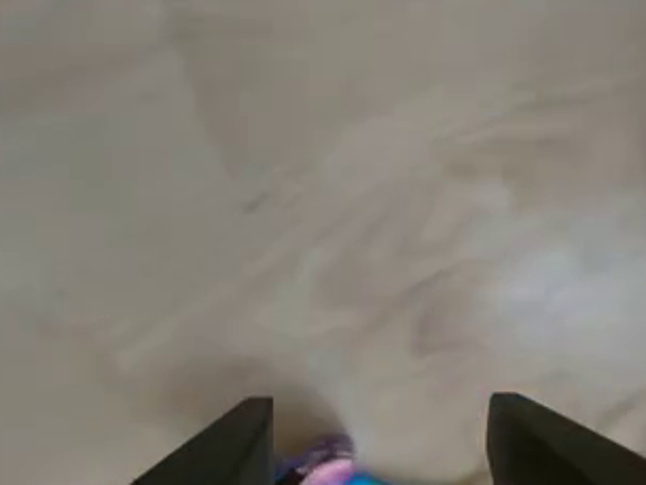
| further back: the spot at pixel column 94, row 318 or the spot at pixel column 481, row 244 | the spot at pixel column 481, row 244 |
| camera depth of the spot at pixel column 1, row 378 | 5.1 inches |
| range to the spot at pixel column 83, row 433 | 5.7 inches |
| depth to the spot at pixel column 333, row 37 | 4.9 inches |
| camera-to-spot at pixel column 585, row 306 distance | 7.6 inches |
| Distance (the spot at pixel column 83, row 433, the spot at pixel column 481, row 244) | 3.9 inches |
